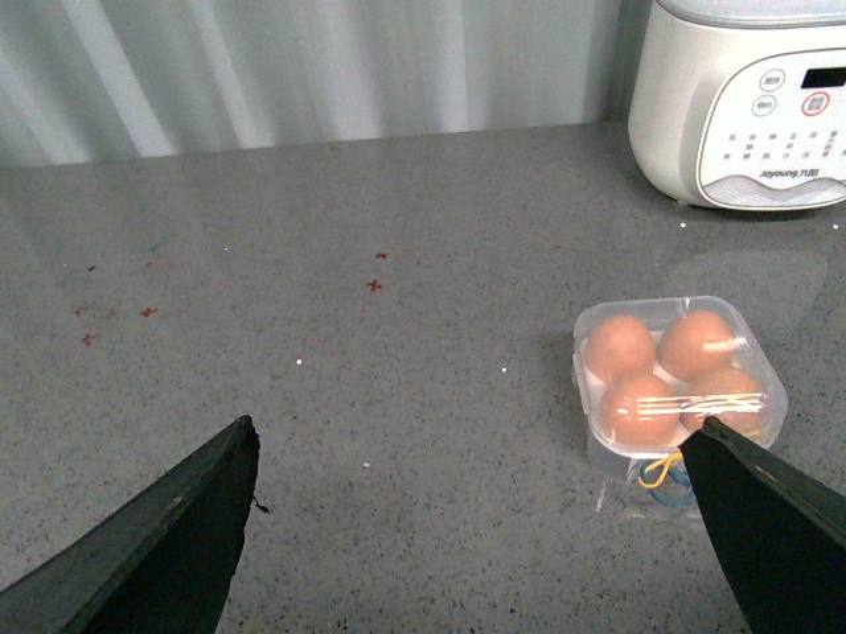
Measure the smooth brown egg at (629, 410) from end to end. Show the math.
True size ≈ 3.9 cm
Edge pixels: (600, 410), (678, 410)
Size in pixels = 678 − 600 = 78 px
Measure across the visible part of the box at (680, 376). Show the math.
True size ≈ 9.9 cm
Edge pixels: (582, 400), (764, 356)
Size in pixels = √((764 − 582)² + (400 − 356)²) = 187 px
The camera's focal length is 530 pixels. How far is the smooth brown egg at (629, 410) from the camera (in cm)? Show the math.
Depth = focal length × true size / size in pixels = 530 × 3.9 / 78 = 26.5 cm
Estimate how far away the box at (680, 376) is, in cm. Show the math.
Depth = focal length × true size / size in pixels = 530 × 9.9 / 187 = 28.1 cm
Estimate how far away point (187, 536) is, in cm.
7.5
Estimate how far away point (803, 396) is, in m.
0.34
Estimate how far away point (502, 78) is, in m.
0.68
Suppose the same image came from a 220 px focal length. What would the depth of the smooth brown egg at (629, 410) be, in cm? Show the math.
Depth = focal length × true size / size in pixels = 220 × 3.9 / 78 = 11.0 cm
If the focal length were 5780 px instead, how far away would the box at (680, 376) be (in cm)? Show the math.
Depth = focal length × true size / size in pixels = 5780 × 9.9 / 187 = 306.0 cm
